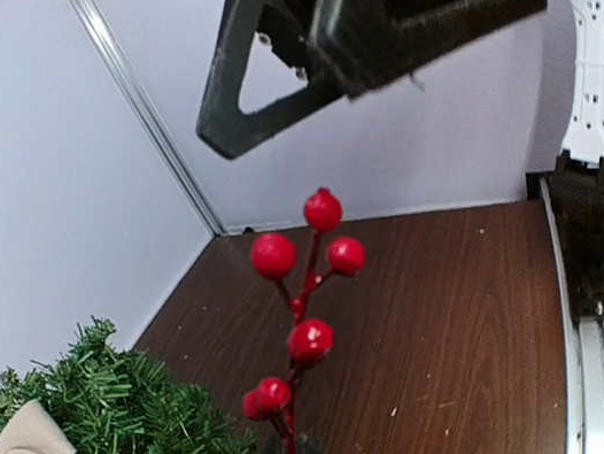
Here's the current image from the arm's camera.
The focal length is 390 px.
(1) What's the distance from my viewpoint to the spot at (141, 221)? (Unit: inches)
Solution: 30.5 inches
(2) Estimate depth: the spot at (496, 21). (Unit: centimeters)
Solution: 8.2 centimeters
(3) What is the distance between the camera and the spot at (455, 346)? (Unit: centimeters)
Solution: 40.8 centimeters
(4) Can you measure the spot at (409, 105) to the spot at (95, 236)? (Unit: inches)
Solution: 24.3 inches
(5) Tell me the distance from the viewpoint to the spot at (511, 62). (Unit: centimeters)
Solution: 49.1 centimeters
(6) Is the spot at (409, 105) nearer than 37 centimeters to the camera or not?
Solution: no
